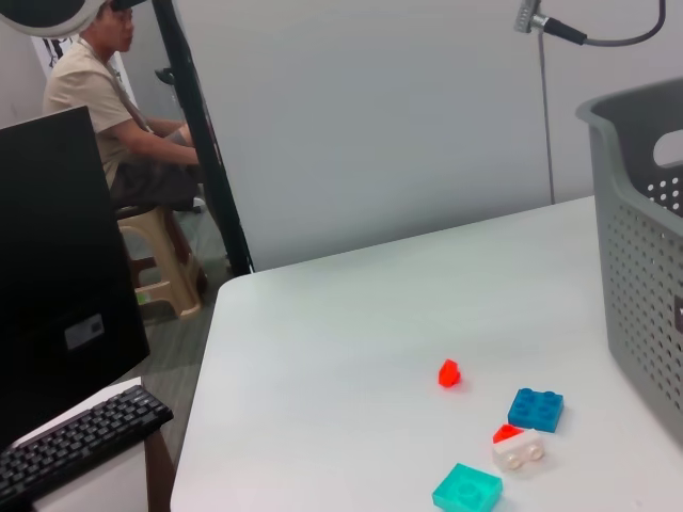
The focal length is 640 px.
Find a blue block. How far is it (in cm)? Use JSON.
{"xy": [535, 410], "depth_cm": 45.1}
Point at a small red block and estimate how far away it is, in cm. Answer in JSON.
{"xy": [449, 373], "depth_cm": 50.6}
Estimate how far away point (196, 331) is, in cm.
231.2
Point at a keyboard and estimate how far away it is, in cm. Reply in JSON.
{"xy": [65, 452], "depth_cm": 83.1}
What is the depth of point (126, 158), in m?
2.31
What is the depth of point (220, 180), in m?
1.19
